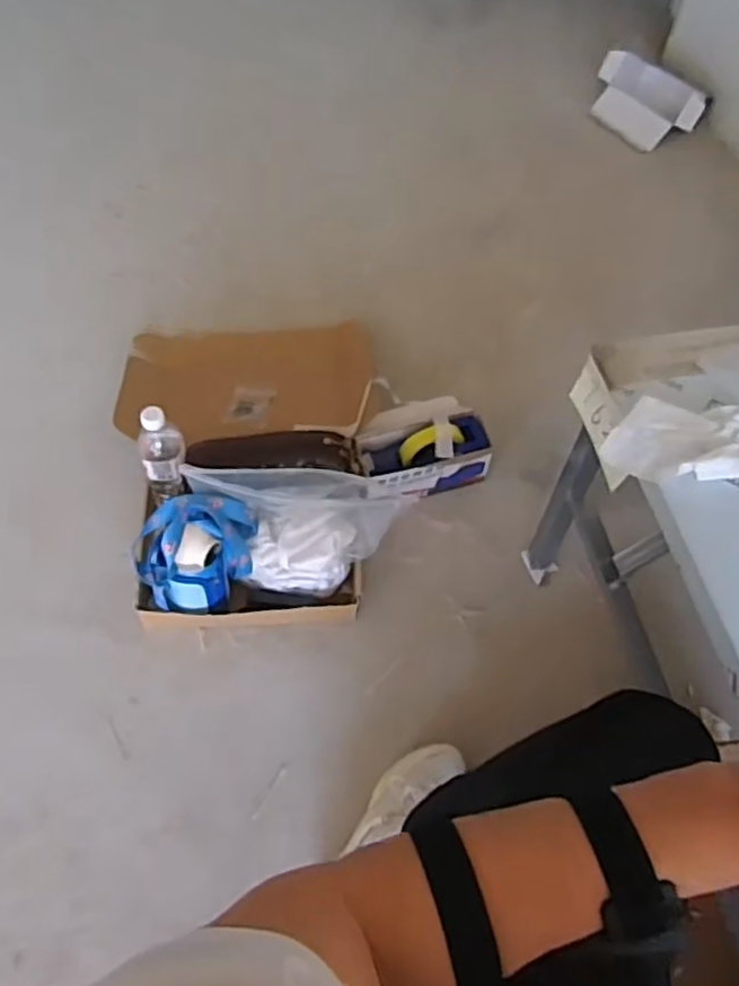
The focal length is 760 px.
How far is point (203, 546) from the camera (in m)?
0.983
